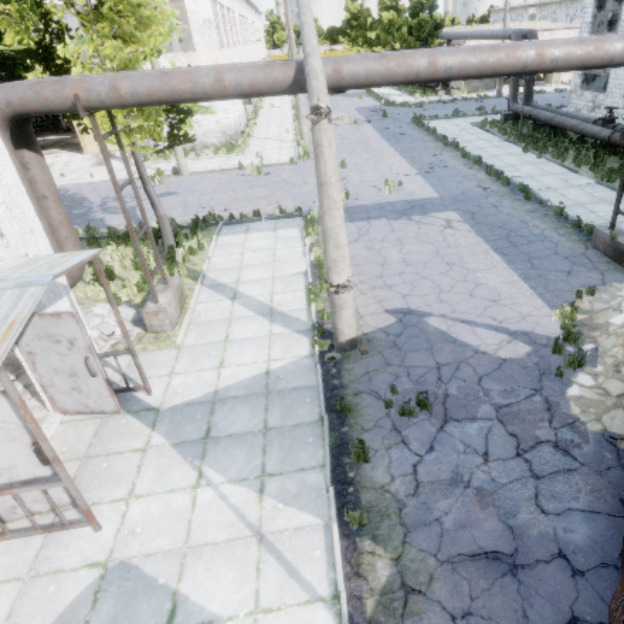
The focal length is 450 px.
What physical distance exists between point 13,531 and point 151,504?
190 centimetres

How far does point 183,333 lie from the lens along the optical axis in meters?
11.1

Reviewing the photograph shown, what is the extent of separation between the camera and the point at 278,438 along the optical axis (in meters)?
7.83

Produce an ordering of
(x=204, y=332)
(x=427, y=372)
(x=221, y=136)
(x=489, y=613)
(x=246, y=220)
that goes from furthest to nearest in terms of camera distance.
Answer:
(x=221, y=136)
(x=246, y=220)
(x=204, y=332)
(x=427, y=372)
(x=489, y=613)

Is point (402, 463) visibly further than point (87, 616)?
Yes

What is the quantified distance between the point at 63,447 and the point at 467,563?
22.7ft

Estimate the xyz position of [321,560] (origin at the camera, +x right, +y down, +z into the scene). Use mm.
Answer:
(151, 3229, 5885)

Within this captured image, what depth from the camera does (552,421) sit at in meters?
7.20

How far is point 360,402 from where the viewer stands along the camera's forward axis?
8307 mm

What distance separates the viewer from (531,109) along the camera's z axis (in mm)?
25944

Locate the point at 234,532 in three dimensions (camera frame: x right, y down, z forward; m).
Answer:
(-1.03, 3.06, 6.45)

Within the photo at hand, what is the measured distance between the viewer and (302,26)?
869 centimetres

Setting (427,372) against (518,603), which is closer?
(518,603)

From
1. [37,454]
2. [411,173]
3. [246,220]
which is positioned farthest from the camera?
[411,173]

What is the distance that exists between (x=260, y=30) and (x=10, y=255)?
82955 millimetres

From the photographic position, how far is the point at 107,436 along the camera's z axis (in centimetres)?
852

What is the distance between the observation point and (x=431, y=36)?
41.7 metres

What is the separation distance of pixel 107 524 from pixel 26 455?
1.46 m

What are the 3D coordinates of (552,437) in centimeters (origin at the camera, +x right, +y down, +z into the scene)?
(386, 201, 682)

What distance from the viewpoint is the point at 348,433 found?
770 centimetres

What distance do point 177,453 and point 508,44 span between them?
32.4 feet

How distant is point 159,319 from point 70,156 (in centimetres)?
2412

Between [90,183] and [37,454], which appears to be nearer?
[37,454]
